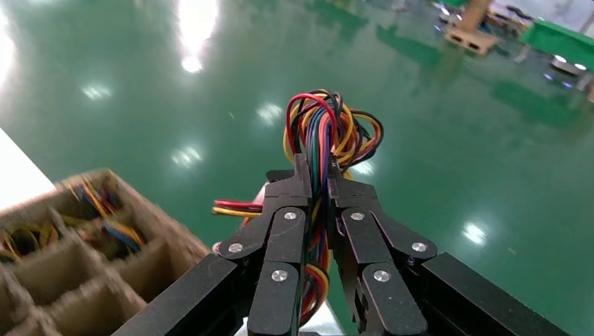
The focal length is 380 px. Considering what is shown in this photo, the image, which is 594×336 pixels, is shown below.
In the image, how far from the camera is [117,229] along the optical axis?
54.5cm

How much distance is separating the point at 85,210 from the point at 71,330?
0.605 feet

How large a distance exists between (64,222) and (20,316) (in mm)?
139

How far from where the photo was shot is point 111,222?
21.96 inches

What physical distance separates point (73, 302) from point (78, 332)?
0.197 feet

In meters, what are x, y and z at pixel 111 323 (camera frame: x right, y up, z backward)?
(-0.268, -0.224, -0.538)

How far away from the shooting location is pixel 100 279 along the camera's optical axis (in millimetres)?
504

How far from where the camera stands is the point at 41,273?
51.2cm

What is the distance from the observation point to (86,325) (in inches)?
19.59

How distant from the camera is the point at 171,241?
1.874 ft

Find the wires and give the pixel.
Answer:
(327,129)

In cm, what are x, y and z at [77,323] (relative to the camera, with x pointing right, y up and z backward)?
(-28.6, -20.3, -48.5)

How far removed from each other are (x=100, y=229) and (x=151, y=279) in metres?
0.107

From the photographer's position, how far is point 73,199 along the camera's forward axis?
582mm

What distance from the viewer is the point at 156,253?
56.2 cm
